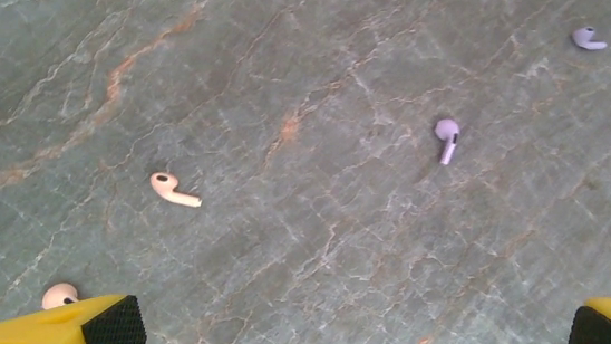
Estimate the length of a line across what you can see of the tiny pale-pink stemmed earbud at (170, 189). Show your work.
Actual size ≈ 2.8 cm
Edge pixels: (153, 174), (189, 206)
Apparent size = sqrt((189 - 153)^2 + (206 - 174)^2) = 48 px
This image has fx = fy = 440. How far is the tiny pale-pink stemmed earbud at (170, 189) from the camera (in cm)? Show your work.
Distance = focal length * actual size / apparent size = 440 * 2.8 / 48 = 25.7 cm
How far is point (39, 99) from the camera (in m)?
0.27
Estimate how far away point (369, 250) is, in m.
0.29
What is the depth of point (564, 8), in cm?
37.2
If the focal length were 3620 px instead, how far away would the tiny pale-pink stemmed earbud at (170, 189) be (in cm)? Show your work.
Distance = focal length * actual size / apparent size = 3620 * 2.8 / 48 = 211.2 cm
